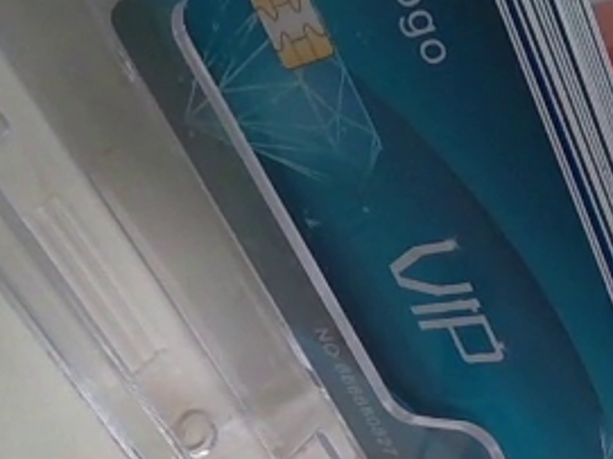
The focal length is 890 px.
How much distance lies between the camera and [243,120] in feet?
0.40

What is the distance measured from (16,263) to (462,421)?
0.07 meters

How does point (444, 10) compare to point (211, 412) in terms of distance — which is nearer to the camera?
point (444, 10)

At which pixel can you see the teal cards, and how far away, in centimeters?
[442, 222], 11.2 centimeters

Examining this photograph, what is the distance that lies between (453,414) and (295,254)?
3.3cm

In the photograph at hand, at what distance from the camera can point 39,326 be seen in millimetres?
144

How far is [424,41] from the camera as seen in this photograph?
0.334ft

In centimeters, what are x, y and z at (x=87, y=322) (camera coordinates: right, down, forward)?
(-3.5, 1.5, 14.8)

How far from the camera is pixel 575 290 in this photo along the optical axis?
0.11m

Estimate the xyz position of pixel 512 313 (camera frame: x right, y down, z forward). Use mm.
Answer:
(27, 11, 113)

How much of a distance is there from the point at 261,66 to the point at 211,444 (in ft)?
0.25

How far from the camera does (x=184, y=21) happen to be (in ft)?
0.39

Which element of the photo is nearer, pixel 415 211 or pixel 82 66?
pixel 415 211

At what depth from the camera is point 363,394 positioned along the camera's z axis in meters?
0.13

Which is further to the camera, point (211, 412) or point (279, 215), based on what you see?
point (211, 412)

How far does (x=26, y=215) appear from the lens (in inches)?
5.63

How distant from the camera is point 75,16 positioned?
14.7cm

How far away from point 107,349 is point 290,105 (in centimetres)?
5.8
